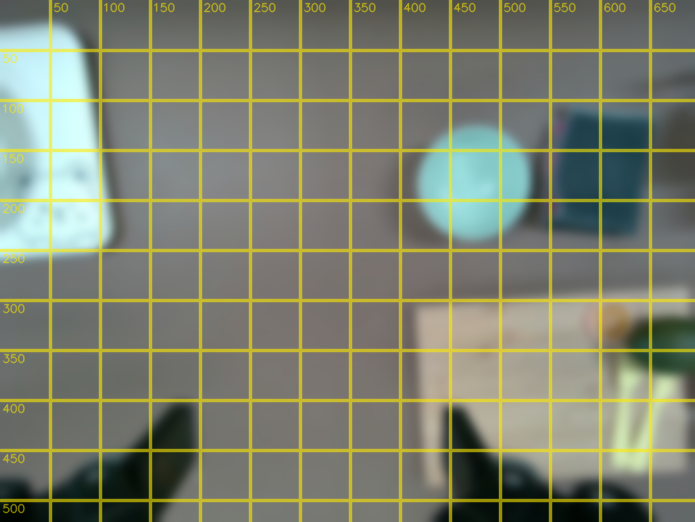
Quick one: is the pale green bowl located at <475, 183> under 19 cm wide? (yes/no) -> yes
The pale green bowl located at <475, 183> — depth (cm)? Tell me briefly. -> 49.3 cm from the camera.
